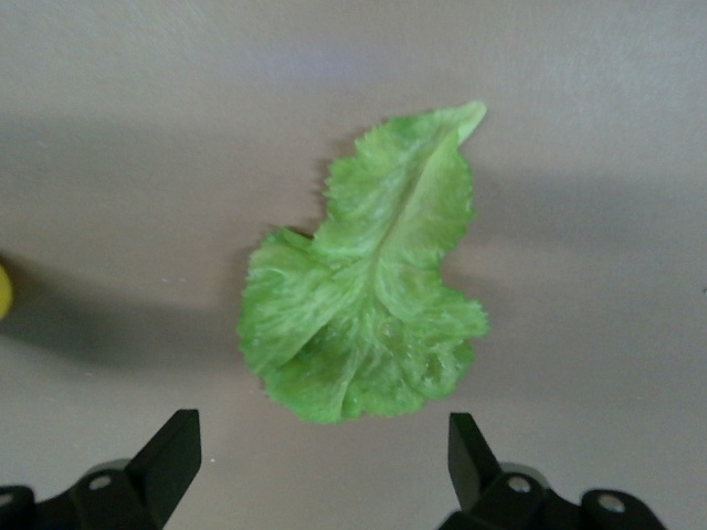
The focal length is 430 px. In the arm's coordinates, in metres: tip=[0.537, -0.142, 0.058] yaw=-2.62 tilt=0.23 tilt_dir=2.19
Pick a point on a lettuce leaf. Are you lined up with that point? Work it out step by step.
Lettuce leaf: pixel (351, 328)
Where the gripper would land: (330, 355)
Error right in the picture ≈ 0.011 m
Error up in the picture ≈ 0.015 m
Picture right, in the arm's axes = (cos(yaw), sin(yaw)) = (cos(-2.62), sin(-2.62)) = (-0.867, -0.498)
Picture up, in the arm's axes = (-sin(yaw), cos(yaw)) = (0.498, -0.867)
Move = error right × picture right + error up × picture up = 0.011 × (-0.867, -0.498) + 0.015 × (0.498, -0.867) = (-0.002, -0.018) m
Goal = tip + move = (0.537, -0.142) + (-0.002, -0.018) = (0.535, -0.160) m
Distance to move = √((-0.002)² + (-0.018)²) = 0.018 m
Lined up (within 0.02 m)? 0.018 < 0.02, so yes
